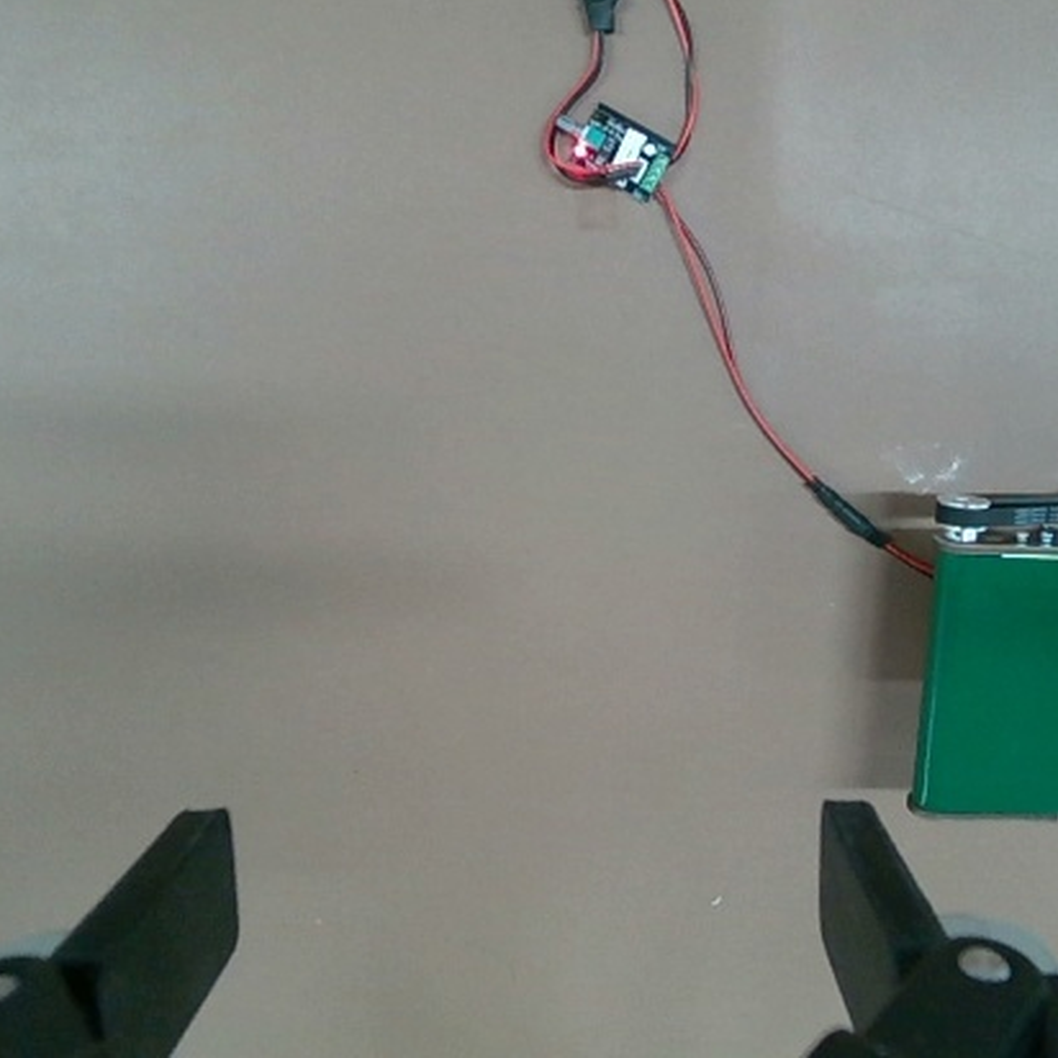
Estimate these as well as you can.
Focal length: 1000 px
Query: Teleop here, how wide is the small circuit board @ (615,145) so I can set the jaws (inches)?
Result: About 1.3 in.
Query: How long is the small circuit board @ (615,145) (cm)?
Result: About 5.2 cm.
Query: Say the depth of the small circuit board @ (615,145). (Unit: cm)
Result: About 54.3 cm.
